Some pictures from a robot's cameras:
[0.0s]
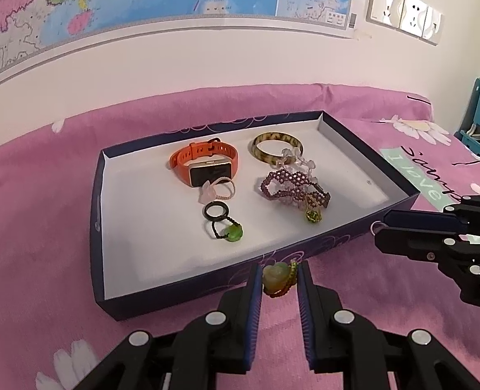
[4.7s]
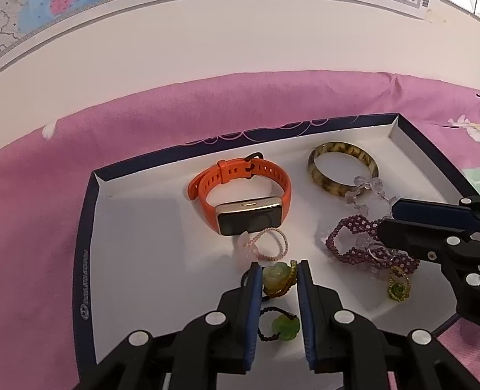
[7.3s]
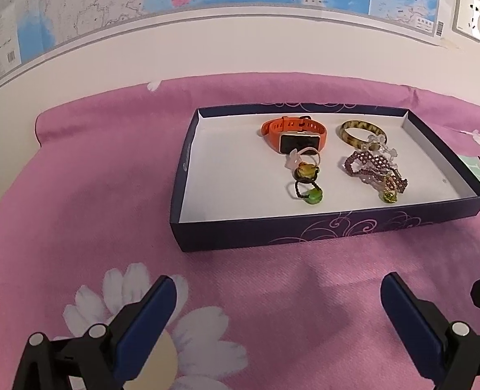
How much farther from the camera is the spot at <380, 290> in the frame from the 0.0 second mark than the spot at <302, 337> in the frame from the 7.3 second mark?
1.5 inches
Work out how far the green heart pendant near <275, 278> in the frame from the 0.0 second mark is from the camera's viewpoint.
around 4.7 inches
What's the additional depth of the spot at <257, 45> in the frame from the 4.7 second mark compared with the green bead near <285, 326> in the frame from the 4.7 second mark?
around 4.7 inches
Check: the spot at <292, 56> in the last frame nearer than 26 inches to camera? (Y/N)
Y
